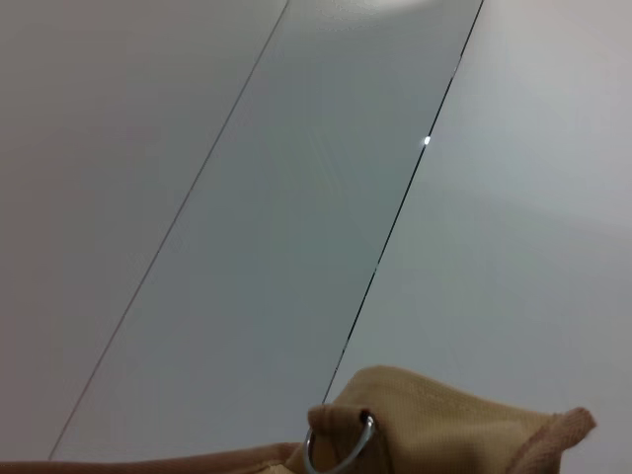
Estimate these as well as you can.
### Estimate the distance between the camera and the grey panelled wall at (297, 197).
approx. 69.3 cm

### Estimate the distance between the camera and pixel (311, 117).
approx. 68.7 cm

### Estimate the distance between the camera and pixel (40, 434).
approx. 47.4 cm

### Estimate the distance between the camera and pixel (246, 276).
approx. 64.5 cm

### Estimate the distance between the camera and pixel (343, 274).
approx. 82.0 cm

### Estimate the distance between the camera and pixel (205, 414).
approx. 64.0 cm

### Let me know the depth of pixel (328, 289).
approx. 79.7 cm

